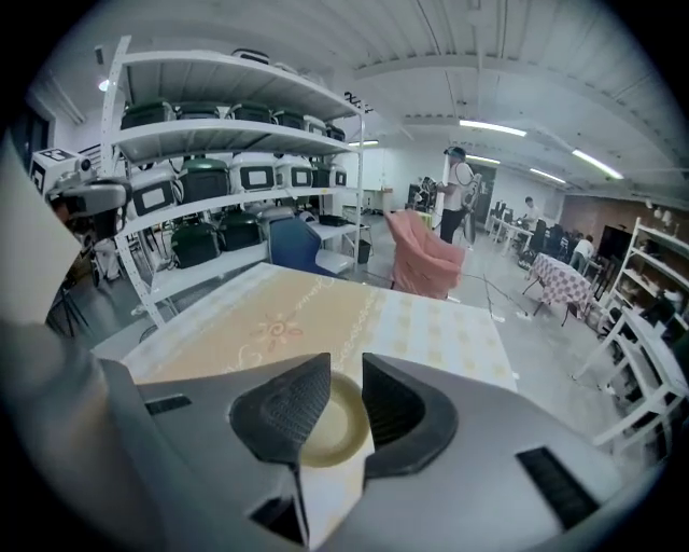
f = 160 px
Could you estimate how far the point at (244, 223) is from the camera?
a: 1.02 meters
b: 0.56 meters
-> a
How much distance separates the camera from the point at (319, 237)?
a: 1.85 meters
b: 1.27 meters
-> b
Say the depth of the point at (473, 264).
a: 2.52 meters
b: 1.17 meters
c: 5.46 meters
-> a
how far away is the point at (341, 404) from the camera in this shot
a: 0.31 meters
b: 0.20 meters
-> b
